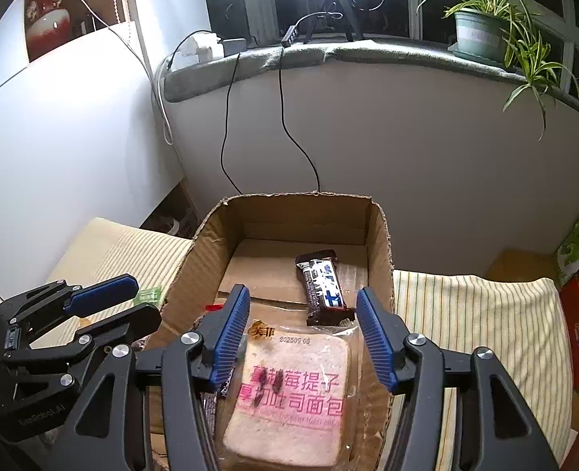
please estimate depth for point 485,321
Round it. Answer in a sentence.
I'd estimate 17 cm.
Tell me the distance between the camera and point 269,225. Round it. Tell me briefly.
28 cm, roughly.
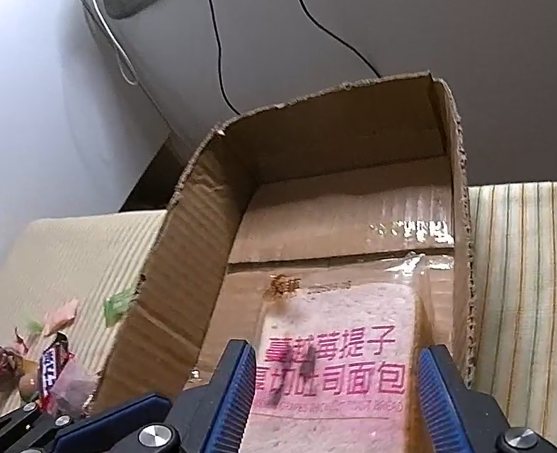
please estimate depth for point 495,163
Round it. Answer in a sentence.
I'd estimate 57 cm.
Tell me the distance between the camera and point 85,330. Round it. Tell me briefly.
34 cm, roughly.
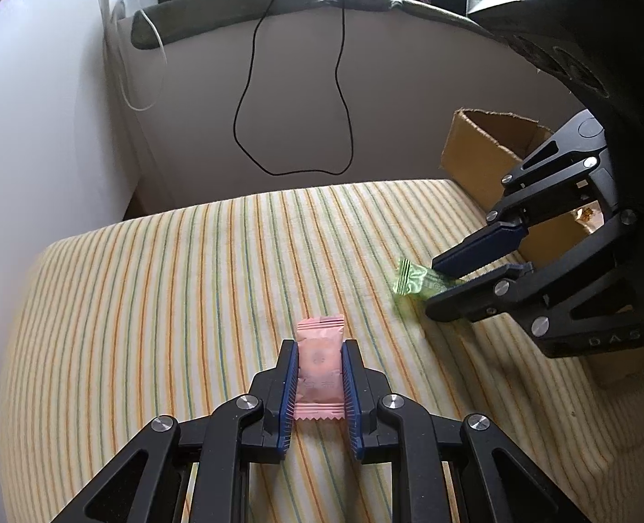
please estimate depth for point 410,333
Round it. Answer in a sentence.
I'd estimate 14 cm.
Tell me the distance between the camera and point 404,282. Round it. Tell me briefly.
14 cm, roughly.
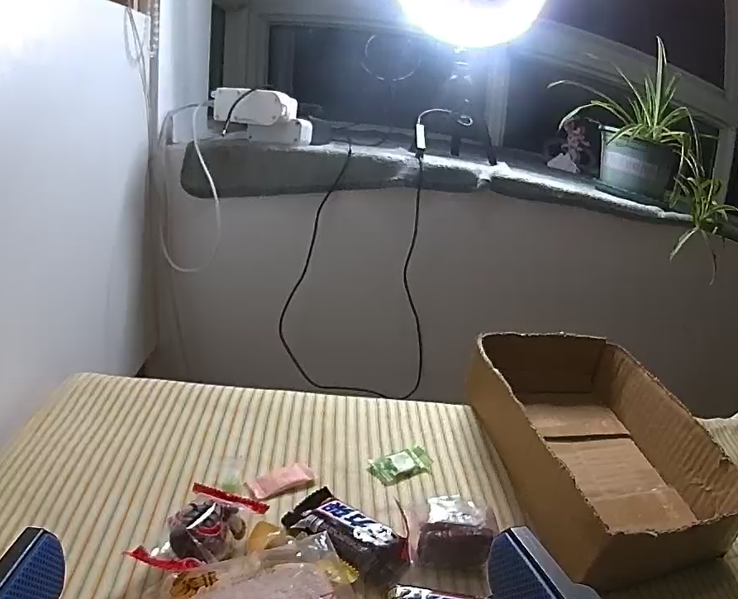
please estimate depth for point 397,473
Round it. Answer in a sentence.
I'd estimate 36 cm.
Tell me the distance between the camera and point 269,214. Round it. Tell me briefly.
70 cm, roughly.
